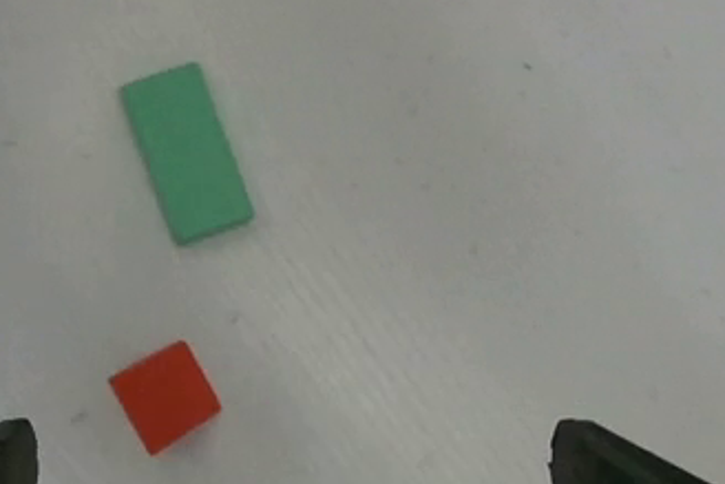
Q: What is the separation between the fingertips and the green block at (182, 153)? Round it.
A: 7 inches
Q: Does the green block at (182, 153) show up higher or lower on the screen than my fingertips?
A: higher
